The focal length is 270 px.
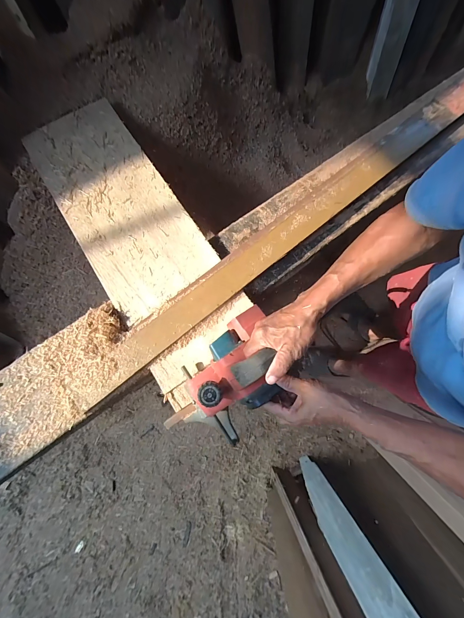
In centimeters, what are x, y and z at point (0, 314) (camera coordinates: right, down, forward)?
(-83.9, 1.6, 100.3)

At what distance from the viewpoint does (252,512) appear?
1.14 metres

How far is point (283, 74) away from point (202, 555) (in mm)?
1885

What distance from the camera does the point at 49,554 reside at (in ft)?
3.83

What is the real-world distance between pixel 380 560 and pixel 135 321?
0.88 m

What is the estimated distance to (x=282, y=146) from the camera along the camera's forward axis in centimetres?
104.4

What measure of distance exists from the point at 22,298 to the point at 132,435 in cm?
71.5

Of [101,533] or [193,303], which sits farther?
[101,533]

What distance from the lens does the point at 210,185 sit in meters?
0.92

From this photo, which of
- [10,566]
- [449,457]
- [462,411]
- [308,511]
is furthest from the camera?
[10,566]

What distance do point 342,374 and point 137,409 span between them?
90.4 centimetres

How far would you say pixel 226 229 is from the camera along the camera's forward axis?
2.129 feet

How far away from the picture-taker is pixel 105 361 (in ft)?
1.80

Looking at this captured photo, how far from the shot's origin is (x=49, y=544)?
1172 mm

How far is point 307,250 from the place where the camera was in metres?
0.63

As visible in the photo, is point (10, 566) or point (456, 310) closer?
point (456, 310)

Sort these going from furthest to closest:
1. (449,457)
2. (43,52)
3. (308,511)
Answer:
(308,511) > (43,52) > (449,457)

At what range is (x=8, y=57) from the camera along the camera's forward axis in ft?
2.09

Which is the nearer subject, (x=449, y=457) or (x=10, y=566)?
(x=449, y=457)

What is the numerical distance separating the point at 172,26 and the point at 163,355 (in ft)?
2.97

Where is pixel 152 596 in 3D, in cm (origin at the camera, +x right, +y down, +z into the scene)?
(-31.0, 111.4, 112.2)

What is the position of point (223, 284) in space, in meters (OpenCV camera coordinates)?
(-0.018, -0.053, 0.578)

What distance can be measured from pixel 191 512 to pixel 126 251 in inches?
43.92
